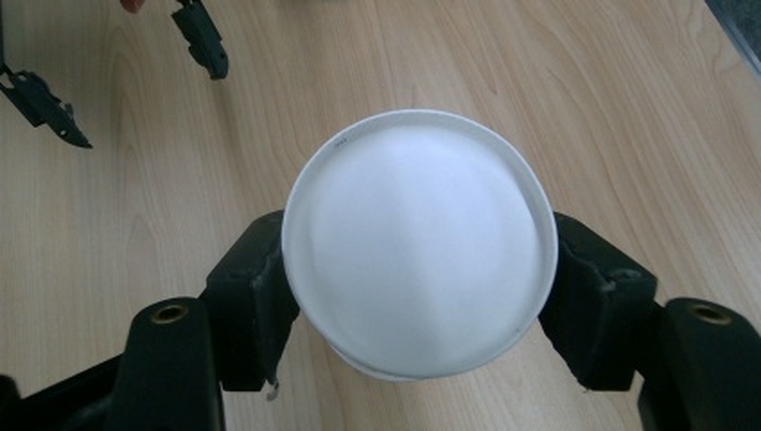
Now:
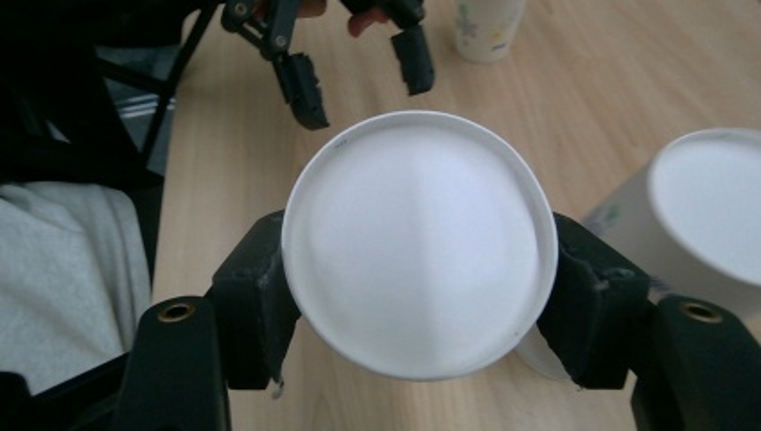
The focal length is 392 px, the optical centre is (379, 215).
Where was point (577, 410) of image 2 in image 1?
[412, 384]
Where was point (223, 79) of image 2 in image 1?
[29, 37]
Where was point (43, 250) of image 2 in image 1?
out of view
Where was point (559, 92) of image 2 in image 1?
[419, 32]
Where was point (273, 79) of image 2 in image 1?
[93, 34]
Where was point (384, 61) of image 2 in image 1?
[224, 3]
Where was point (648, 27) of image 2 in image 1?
out of view
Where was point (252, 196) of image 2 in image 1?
[75, 185]
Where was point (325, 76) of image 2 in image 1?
[155, 26]
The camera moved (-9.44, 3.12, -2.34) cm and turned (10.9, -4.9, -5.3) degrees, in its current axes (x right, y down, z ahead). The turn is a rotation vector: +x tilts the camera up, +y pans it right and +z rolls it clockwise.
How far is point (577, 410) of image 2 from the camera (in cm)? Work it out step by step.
In image 1: (412, 384)
Lens distortion: small
Without the rotation = (412, 384) rotated by (-10.9, 4.9, 5.3) degrees = (430, 488)
Parallax in x = 430 − 577 = -147 px
Pixels from centre = 430 − 379 = 51 px
Depth = (focal length × move right − pixels from centre × move ahead) ÷ parallax = (392 × (-9.44) − 51 × (-2.34)) ÷ (-147) = (-3700.48 − (-119.34)) ÷ (-147) = -3581.14 ÷ (-147) = 24.4 cm
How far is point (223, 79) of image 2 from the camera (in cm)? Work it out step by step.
In image 1: (29, 37)
Lens distortion: small
Without the rotation = (29, 37) rotated by (-10.9, 4.9, 5.3) degrees = (117, 103)
Parallax in x = 117 − 223 = -106 px
Pixels from centre = 117 − 379 = -262 px
Depth = (focal length × move right − pixels from centre × move ahead) ÷ parallax = (392 × (-9.44) − (-262) × (-2.34)) ÷ (-106) = (-3700.48 − 613.08) ÷ (-106) = -4313.56 ÷ (-106) = 40.7 cm
